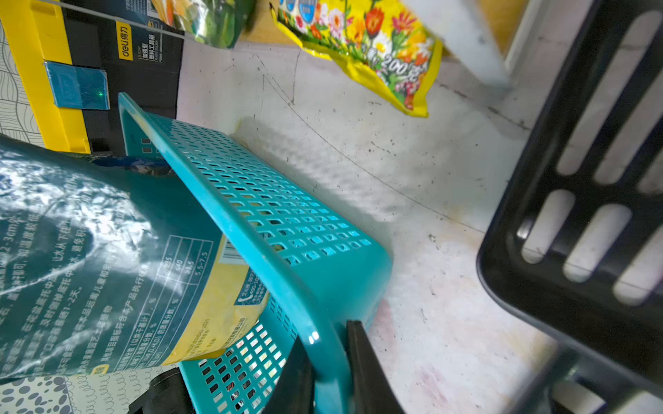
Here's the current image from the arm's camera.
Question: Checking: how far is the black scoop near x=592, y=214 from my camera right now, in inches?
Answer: approximately 3.8 in

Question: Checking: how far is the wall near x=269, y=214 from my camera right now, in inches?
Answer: approximately 5.6 in

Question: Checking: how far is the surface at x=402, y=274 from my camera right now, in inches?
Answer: approximately 6.6 in

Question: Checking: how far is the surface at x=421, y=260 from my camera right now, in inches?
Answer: approximately 6.1 in

